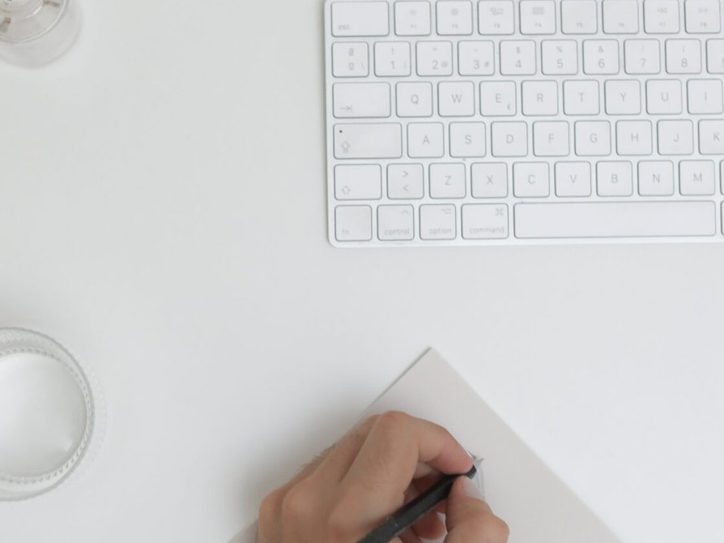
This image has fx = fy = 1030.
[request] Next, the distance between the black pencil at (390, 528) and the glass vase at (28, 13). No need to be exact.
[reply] Approx. 273 mm
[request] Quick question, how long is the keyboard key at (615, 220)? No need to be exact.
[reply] Approx. 92 mm
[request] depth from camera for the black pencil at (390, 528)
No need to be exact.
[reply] Approx. 430 mm
